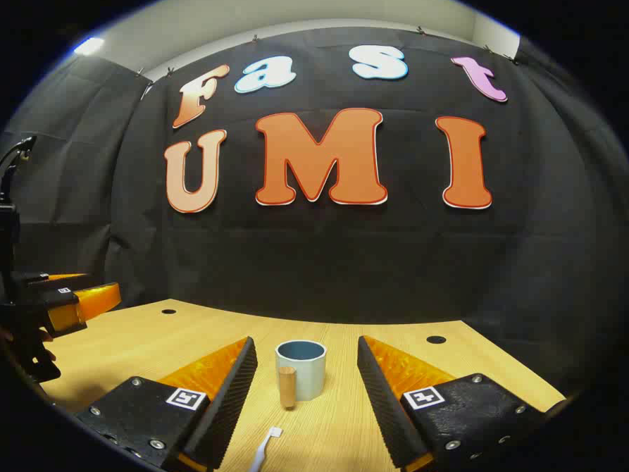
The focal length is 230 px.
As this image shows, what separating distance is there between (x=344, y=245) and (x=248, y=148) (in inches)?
17.05

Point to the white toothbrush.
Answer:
(260, 459)

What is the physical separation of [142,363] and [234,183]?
1.987 feet

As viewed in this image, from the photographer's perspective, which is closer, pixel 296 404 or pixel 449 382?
pixel 449 382

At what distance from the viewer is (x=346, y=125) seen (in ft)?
1.79

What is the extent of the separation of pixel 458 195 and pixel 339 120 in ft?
1.30

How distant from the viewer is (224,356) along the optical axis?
0.11 meters

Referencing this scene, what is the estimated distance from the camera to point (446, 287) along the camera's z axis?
56.9 cm

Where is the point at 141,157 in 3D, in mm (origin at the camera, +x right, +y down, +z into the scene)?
(-712, -383, 678)

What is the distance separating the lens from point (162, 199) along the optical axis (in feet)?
2.37

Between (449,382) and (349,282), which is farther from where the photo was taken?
(349,282)

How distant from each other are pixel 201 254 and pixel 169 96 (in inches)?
31.96

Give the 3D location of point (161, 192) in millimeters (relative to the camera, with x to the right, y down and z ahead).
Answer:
(-588, -198, 715)

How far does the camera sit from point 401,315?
2.016 ft

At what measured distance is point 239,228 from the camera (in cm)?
67.1

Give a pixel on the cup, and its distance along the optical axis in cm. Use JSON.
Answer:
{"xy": [301, 368], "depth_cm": 26.9}

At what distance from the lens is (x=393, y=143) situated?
0.53 m

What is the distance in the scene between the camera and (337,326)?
24.41 inches

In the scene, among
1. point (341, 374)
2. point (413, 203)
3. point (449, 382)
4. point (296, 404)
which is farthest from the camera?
point (413, 203)
